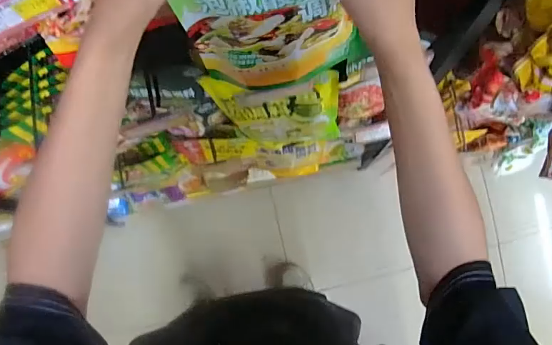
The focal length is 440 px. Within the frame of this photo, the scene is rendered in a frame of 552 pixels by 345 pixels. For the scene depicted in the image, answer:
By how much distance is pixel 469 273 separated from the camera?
37.0 cm

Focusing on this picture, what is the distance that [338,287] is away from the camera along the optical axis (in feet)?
5.135

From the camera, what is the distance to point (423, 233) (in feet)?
1.258

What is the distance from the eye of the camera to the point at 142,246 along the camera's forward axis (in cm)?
143.0

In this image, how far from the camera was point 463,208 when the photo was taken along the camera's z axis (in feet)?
1.192

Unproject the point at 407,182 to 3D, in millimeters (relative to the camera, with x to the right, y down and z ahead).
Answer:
(115, 7, 374)

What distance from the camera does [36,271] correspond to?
299 millimetres

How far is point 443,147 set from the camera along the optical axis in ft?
1.121

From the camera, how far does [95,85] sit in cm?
28.2

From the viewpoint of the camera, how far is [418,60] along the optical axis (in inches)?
12.27
